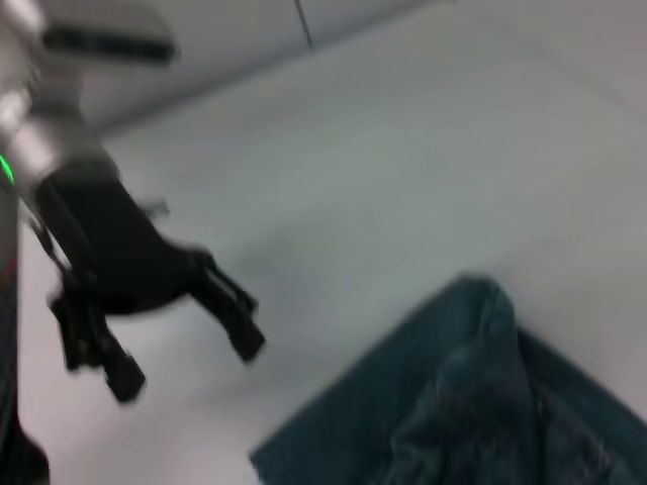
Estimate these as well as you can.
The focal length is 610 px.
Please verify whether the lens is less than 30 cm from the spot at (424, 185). no
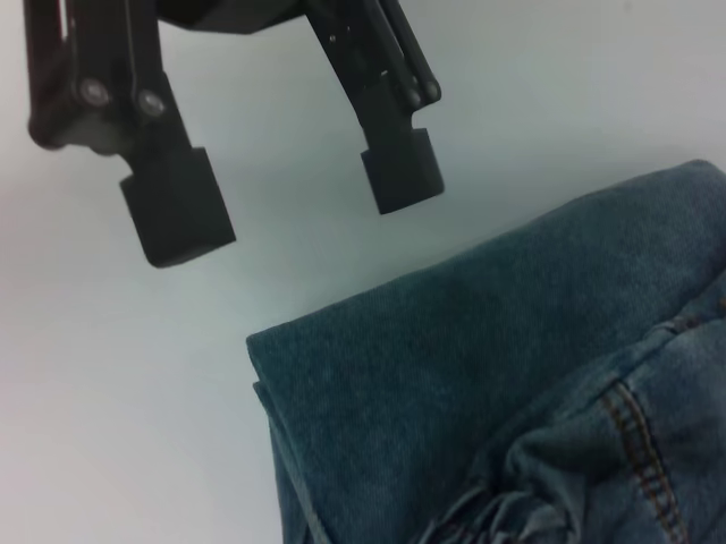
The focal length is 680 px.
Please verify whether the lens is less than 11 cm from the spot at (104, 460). no
